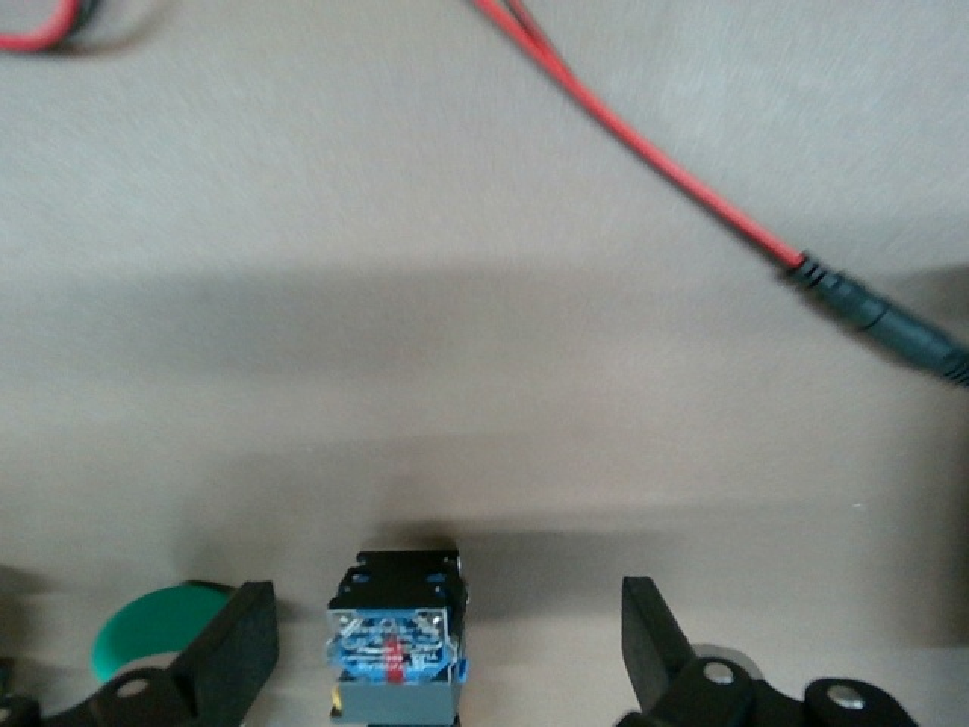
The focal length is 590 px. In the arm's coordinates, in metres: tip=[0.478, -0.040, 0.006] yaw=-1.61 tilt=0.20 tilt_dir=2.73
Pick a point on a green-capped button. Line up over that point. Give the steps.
Green-capped button: at (150, 641)
Going straight down, the gripper lands at: (452, 591)
Offset right in the picture ≈ -0.087 m
Offset up in the picture ≈ -0.015 m
Picture right, in the arm's axes = (cos(yaw), sin(yaw)) = (cos(-1.61), sin(-1.61)) = (-0.039, -0.999)
Picture up, in the arm's axes = (-sin(yaw), cos(yaw)) = (0.999, -0.039)
Move = offset right × picture right + offset up × picture up = -0.087 × (-0.039, -0.999) + (-0.015) × (0.999, -0.039) = (-0.012, 0.087) m
New position = tip + move = (0.478, -0.040) + (-0.012, 0.087) = (0.466, 0.047) m
Distance to move = √((-0.012)² + 0.087²) = 0.088 m
Lined up already (within 0.02 m)? 0.088 ≥ 0.02, so no
